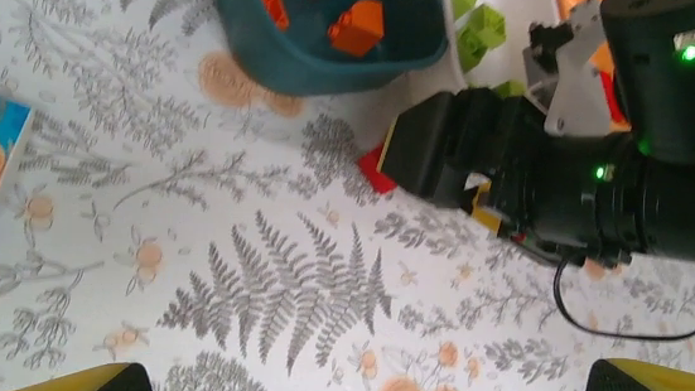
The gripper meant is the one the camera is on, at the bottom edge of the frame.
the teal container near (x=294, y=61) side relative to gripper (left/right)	left
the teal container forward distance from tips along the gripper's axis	9.0in
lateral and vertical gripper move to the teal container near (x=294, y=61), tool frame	1.6in left, 0.8in up
